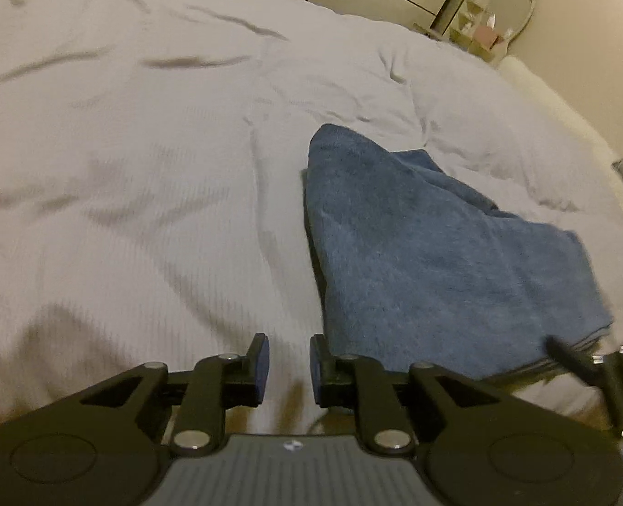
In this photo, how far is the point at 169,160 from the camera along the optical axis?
0.23 m

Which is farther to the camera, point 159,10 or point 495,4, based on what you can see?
point 495,4

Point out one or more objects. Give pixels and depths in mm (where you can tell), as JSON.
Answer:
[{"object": "bed", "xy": [115, 173]}, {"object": "folded jeans", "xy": [427, 260], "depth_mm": 255}]

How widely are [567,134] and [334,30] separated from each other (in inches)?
36.24

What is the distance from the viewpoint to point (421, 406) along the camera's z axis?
8.1cm

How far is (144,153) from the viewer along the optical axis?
0.23m

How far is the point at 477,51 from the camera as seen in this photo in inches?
63.94

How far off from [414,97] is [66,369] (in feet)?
2.31

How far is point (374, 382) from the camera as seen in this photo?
0.287ft

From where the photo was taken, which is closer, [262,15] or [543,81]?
[262,15]

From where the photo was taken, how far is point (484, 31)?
156.8 centimetres

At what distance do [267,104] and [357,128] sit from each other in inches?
5.19

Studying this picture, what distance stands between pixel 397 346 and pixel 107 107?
0.30 metres

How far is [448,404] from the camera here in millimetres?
71

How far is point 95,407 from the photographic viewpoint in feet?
0.20

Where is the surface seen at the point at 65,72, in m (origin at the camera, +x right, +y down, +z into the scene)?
(-0.269, -0.205, 0.269)

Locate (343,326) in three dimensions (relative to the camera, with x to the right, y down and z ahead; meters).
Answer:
(0.017, 0.040, 0.185)

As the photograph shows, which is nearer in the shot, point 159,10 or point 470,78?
point 159,10
